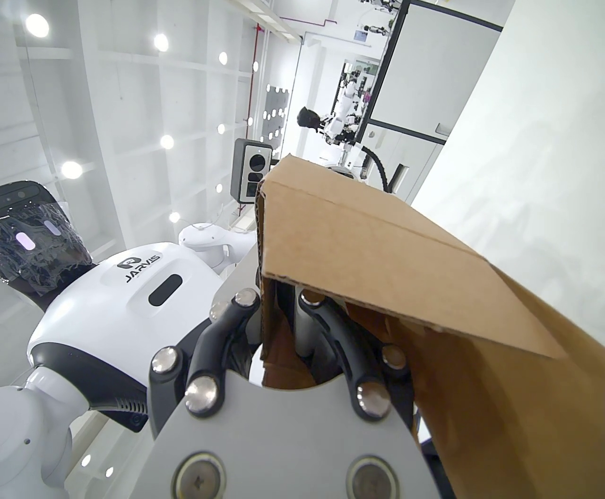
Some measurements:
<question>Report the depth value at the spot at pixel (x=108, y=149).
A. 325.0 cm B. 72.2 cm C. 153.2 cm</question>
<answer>A</answer>
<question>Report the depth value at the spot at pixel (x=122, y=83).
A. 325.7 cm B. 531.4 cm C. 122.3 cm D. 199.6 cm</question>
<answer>A</answer>
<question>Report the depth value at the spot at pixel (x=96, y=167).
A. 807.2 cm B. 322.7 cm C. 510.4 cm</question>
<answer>B</answer>
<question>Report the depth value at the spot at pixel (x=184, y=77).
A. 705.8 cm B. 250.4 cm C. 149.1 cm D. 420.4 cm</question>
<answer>D</answer>
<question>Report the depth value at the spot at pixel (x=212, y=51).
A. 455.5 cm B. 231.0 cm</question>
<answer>A</answer>
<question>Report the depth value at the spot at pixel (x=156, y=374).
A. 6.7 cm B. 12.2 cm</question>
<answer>A</answer>
